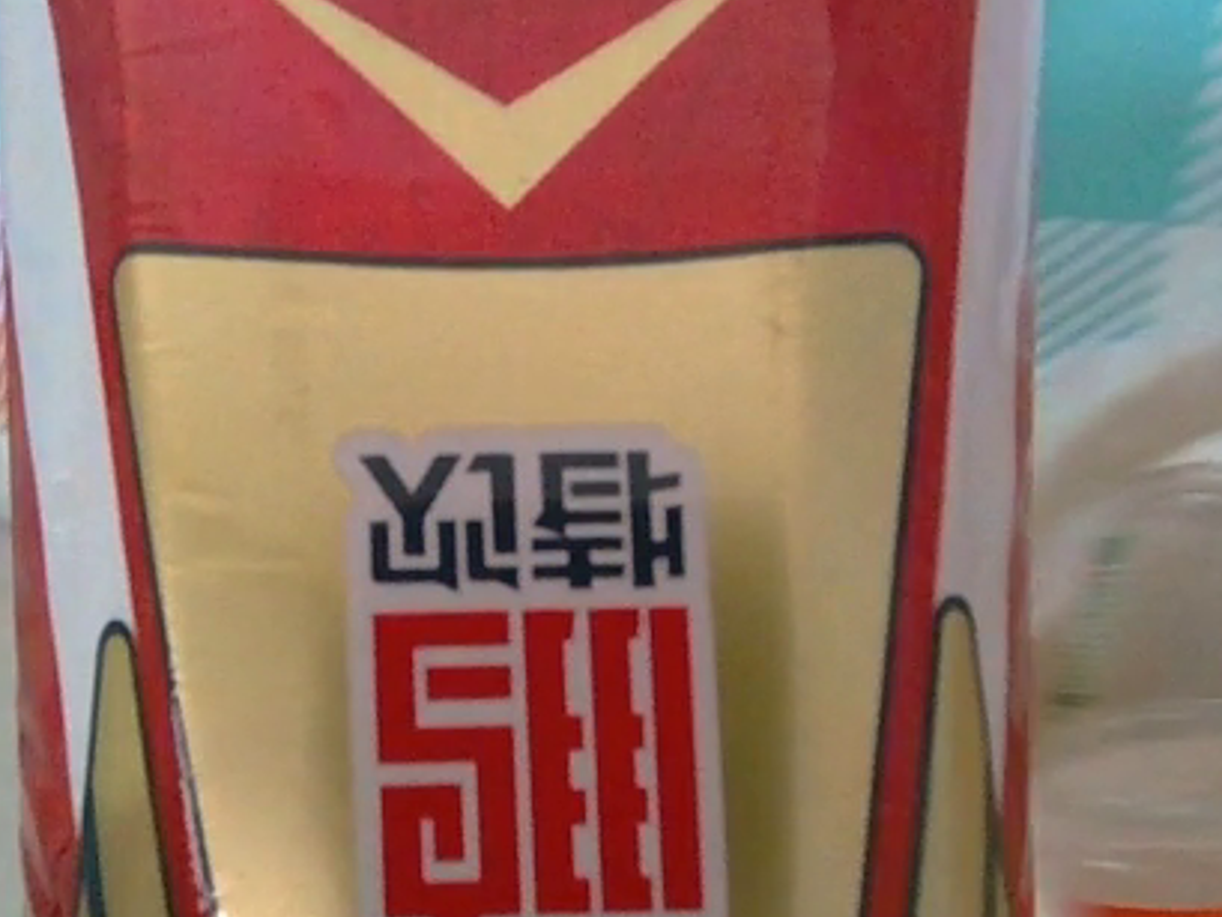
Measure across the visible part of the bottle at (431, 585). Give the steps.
Actual size ≈ 5.5 cm
Endpoints: (19, 585), (1020, 585)
Size in pixels = 1020 - 19 = 1001 px
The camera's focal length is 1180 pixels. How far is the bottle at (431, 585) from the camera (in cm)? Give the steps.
Distance from the camera = focal length × actual size / size in pixels = 1180 × 5.5 / 1001 = 6.5 cm
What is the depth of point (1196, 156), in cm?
36.7
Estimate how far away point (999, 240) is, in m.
0.066
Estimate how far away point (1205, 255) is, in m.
0.386
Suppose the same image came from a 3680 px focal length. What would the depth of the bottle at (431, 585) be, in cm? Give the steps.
Distance from the camera = focal length × actual size / size in pixels = 3680 × 5.5 / 1001 = 20.2 cm
